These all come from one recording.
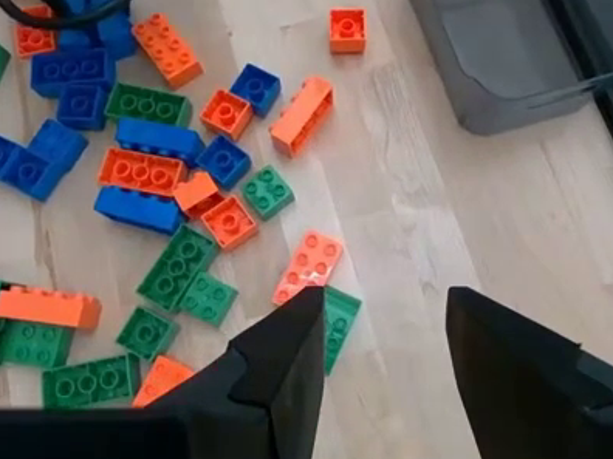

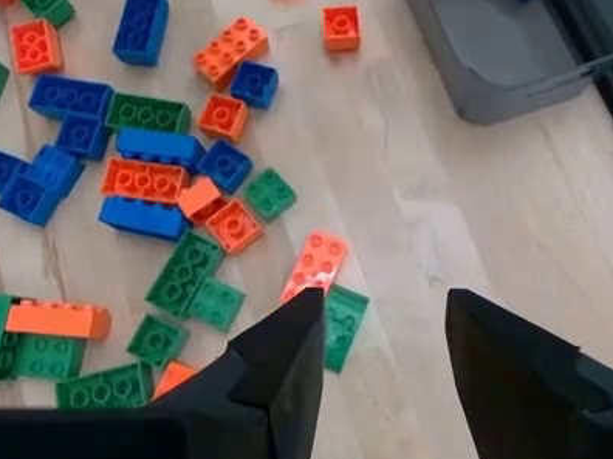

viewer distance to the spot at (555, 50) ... 0.436 m
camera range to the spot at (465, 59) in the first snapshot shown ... 0.447 m
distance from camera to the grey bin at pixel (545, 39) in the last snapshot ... 0.439 m
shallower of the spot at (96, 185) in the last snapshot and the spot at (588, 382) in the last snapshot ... the spot at (588, 382) in the last snapshot
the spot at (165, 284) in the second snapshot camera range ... 0.400 m
